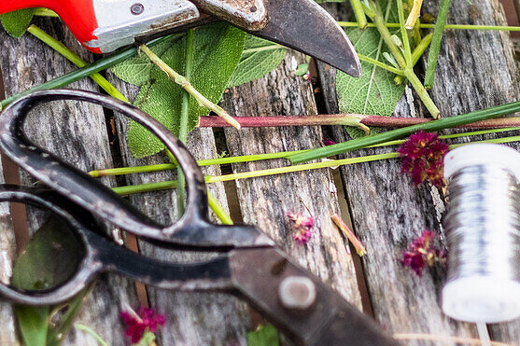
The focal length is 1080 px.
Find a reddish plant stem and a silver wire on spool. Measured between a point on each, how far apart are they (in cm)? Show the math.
Reddish plant stem: pixel (409, 121), depth ~ 40.2 cm
Silver wire on spool: pixel (483, 234), depth ~ 36.9 cm
Difference across the image ~ 4.5 cm
Depth difference = 40.2 - 36.9 = 3.3 cm
Distance = sqrt(difference across the image**2 + depth difference**2) = sqrt(4.5**2 + 3.3**2) = 5.6 cm
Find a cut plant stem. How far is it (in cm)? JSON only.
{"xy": [451, 121], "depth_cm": 39.7}
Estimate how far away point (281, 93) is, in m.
0.42
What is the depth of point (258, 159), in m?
0.40
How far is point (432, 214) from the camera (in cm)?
39.9
